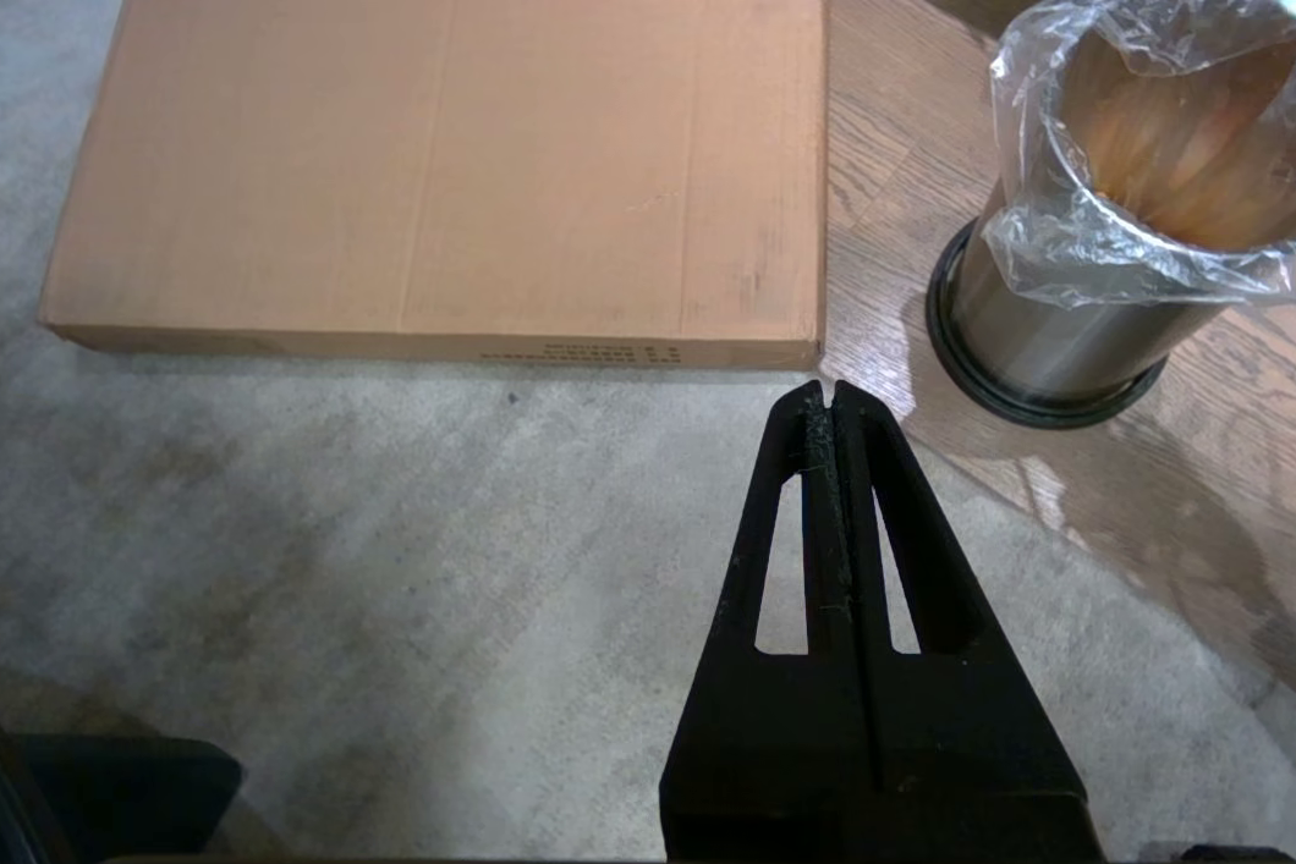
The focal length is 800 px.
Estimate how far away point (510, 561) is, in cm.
73.2
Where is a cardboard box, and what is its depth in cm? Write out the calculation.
Position in the image: (440, 171)
Opposite edges: (71, 177), (826, 185)
Size in the image = sqrt((826 - 71)**2 + (185 - 177)**2) = 755 px
True size ~ 70.1 cm
Depth = focal length * true size / size in the image = 800 * 70.1 / 755 = 74.3 cm
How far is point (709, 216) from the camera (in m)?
0.73
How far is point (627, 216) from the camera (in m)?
0.73
